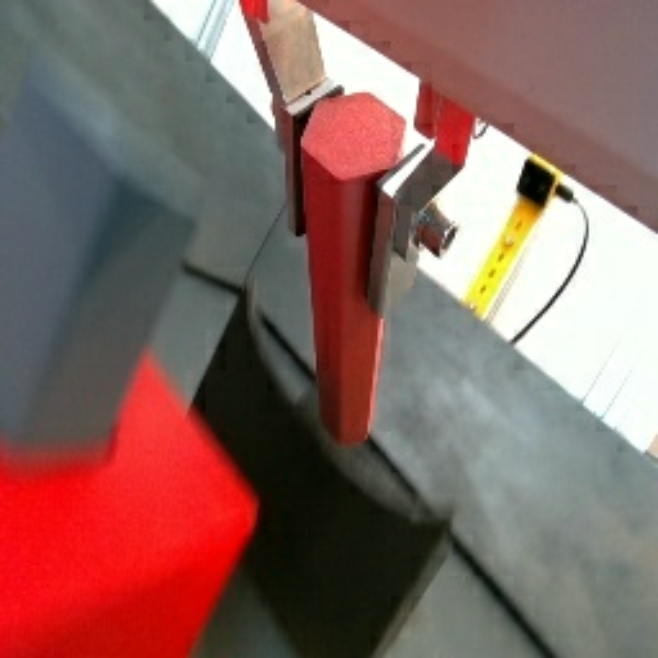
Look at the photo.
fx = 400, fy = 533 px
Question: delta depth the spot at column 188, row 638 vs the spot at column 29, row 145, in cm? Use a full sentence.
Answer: The depth offset of the spot at column 188, row 638 relative to the spot at column 29, row 145 is 2.9 cm.

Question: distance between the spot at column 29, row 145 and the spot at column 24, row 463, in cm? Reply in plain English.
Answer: Straight-line distance, the spot at column 29, row 145 to the spot at column 24, row 463: 4.9 cm.

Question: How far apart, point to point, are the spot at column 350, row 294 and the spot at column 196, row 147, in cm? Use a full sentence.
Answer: A string stretched from the spot at column 350, row 294 to the spot at column 196, row 147 would measure 38.5 cm.

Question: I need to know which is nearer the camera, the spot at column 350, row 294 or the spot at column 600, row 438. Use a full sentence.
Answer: Of the spot at column 350, row 294 and the spot at column 600, row 438, the shallower in depth is the spot at column 350, row 294.

